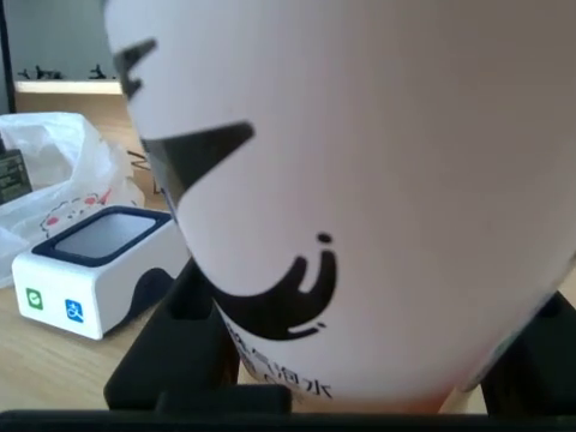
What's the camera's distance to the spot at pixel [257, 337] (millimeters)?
roughly 71 mm
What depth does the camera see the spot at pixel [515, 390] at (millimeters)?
roughly 73 mm
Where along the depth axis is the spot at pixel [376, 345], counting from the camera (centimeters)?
roughly 6.3 cm
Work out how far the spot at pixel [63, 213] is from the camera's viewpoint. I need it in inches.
roughly 17.5 in
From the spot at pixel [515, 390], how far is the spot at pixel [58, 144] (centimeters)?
roughly 62.4 cm
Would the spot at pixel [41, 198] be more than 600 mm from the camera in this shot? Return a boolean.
false
